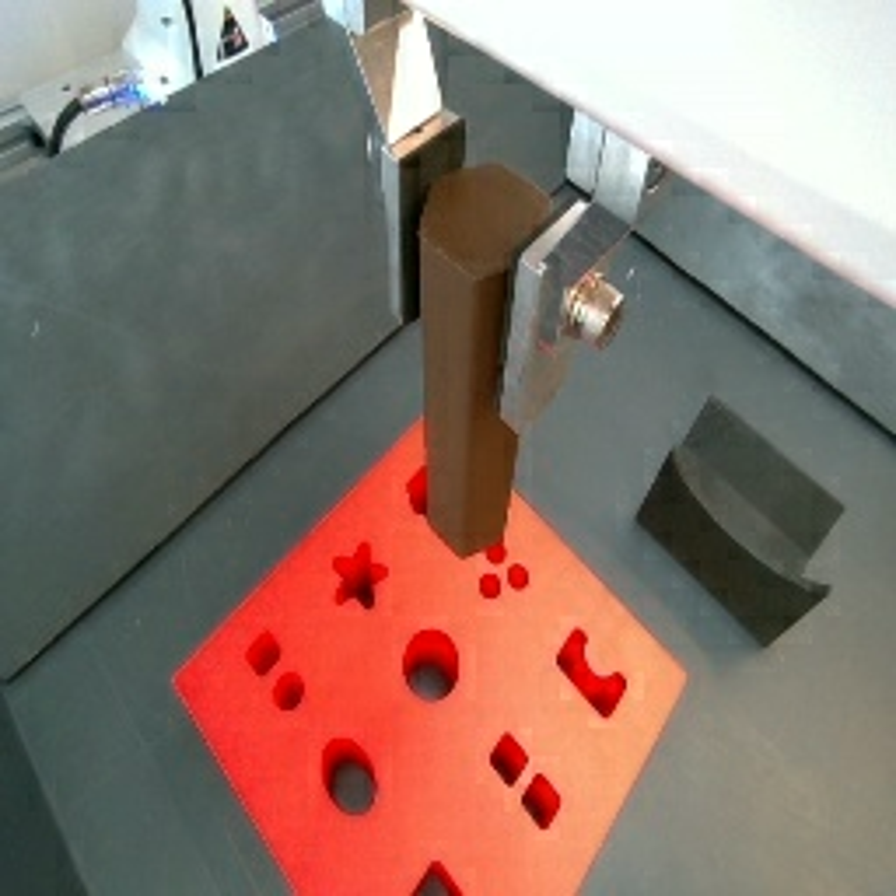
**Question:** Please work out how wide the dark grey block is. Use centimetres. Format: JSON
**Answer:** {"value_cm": 14.8}

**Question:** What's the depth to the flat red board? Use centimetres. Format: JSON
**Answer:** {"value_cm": 38.8}

